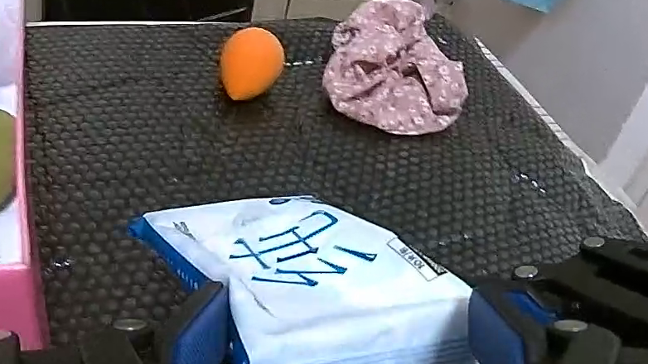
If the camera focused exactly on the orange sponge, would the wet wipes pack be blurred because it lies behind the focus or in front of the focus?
in front of the focus
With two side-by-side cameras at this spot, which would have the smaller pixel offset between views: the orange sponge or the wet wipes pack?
the orange sponge
